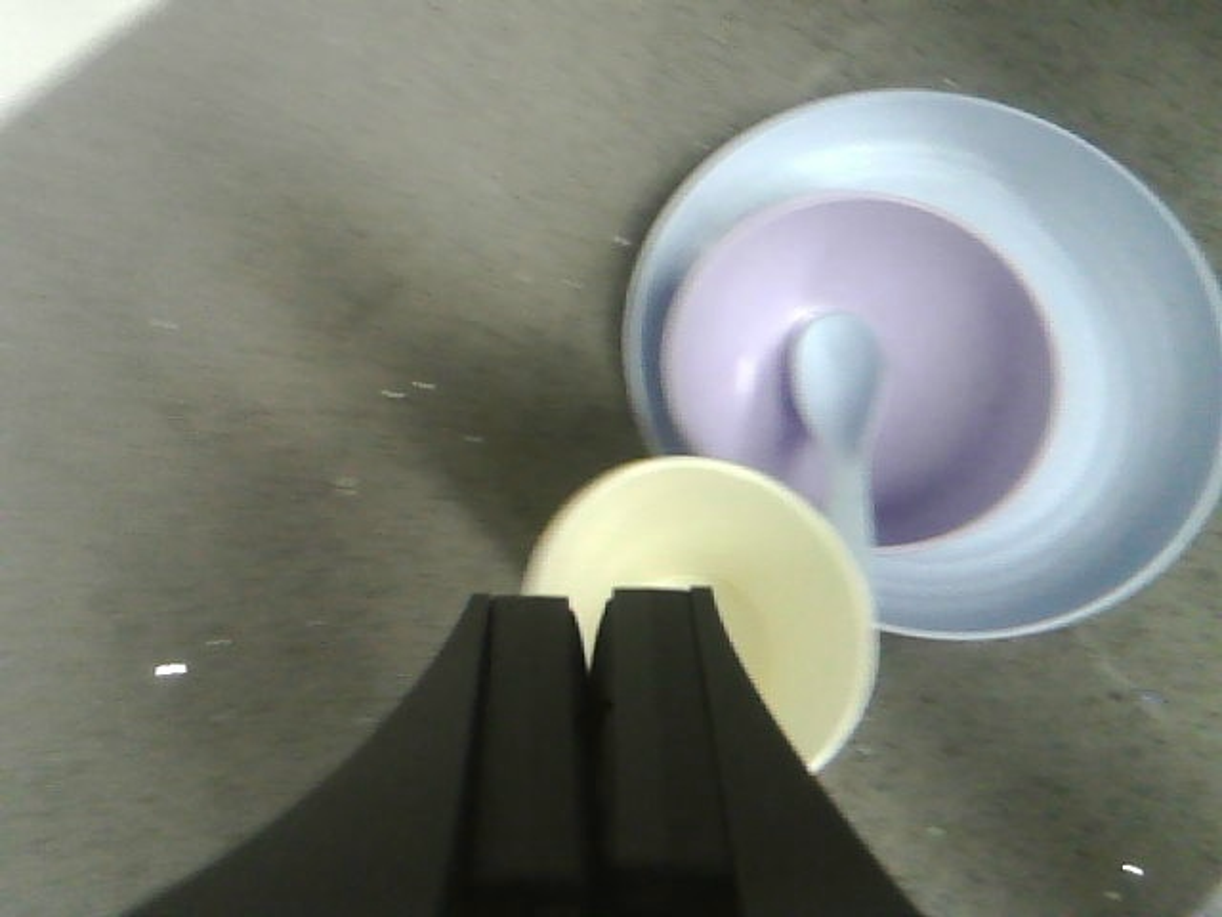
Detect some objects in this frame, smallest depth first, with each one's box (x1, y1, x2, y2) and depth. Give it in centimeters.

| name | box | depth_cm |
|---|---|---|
| light blue bowl | [624, 90, 1222, 638] | 35.8 |
| purple bowl | [661, 195, 1056, 546] | 35.8 |
| light blue spoon | [789, 311, 884, 567] | 37.7 |

